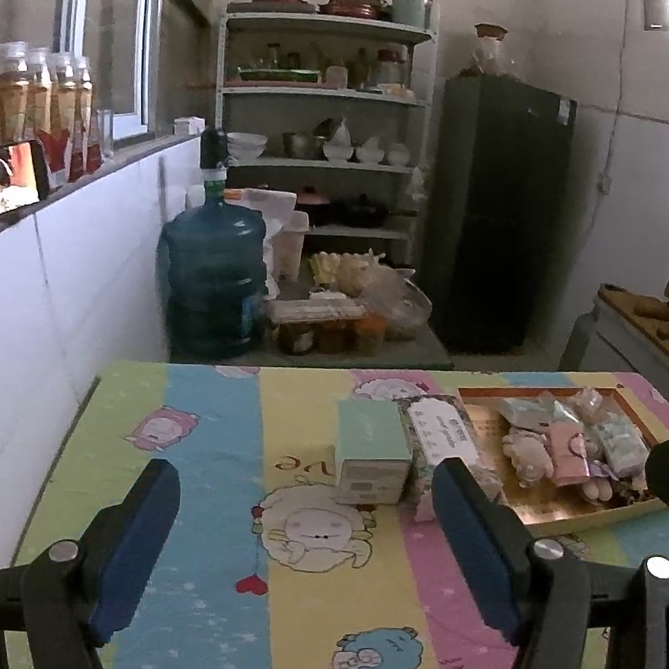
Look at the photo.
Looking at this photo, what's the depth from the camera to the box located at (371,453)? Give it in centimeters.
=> Close to 37.8 cm.
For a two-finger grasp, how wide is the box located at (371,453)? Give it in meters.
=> About 0.070 m across.
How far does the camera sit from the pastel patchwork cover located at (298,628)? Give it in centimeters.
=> 29.1 cm, roughly.
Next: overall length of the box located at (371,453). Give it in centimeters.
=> That's around 10.7 cm.
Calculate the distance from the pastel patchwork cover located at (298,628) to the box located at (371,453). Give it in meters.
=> It's about 0.170 m.
